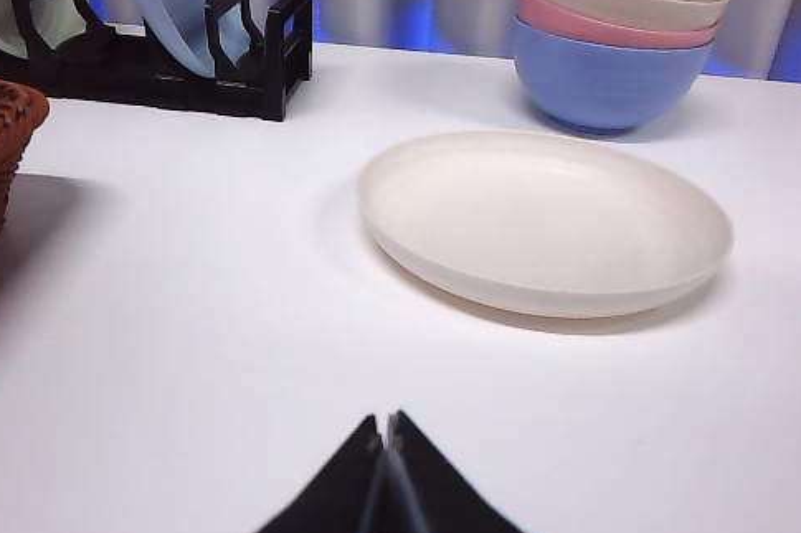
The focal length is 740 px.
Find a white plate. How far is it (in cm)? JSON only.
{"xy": [526, 223], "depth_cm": 42.9}
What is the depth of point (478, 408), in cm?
29.8
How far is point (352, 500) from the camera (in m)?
0.097
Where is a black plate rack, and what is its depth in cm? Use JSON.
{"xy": [103, 63], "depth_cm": 57.1}
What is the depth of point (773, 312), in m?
0.375
